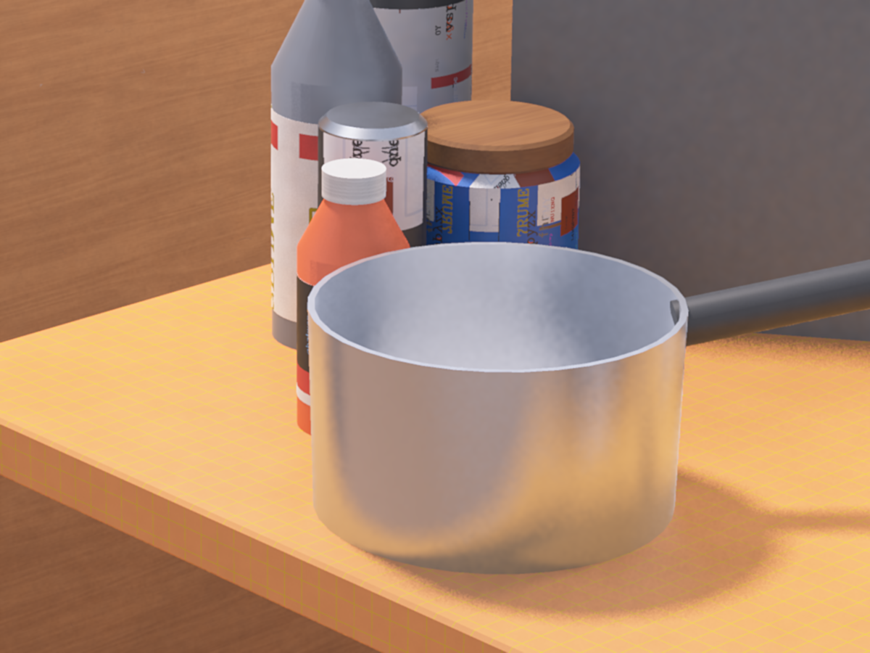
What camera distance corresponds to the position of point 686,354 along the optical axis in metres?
1.856

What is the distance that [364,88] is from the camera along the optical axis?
180.4 centimetres

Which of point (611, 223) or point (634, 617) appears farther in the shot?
point (611, 223)

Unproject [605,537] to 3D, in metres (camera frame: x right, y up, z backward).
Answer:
(0.074, -0.092, -1.608)

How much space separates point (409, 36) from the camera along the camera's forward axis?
1.903m

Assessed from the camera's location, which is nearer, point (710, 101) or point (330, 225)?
point (330, 225)

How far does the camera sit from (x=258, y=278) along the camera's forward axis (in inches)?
76.92

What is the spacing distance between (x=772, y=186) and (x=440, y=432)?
1.138 feet

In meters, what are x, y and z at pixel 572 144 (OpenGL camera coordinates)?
(0.068, 0.090, -1.818)

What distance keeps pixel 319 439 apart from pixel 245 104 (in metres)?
0.737

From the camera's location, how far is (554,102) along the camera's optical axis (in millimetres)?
1863

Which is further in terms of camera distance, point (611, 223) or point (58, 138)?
point (58, 138)

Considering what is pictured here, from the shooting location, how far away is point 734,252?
6.147ft

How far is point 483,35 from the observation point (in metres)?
2.481

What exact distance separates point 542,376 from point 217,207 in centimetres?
81.1

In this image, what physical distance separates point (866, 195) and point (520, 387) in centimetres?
35.0

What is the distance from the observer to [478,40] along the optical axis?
2.478 m
